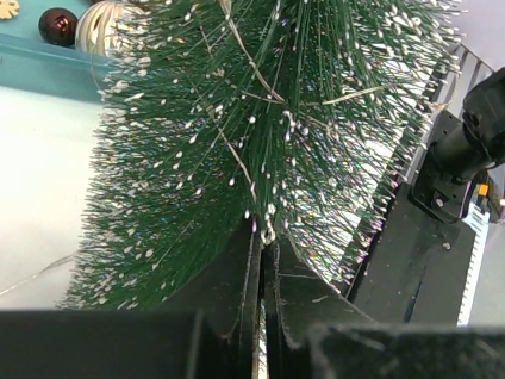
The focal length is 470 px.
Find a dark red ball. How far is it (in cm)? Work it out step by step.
Location: (57, 22)
Edges: (38, 27), (75, 27)
Size in the image = 75 − 38 = 37 px
True size ≈ 3.4 cm
Depth = focal length × true size / size in the image = 470 × 3.4 / 37 = 43.2 cm
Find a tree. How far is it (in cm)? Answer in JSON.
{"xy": [293, 33], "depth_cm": 12.5}
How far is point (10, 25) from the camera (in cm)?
44.2
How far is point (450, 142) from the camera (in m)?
0.582
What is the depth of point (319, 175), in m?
0.143
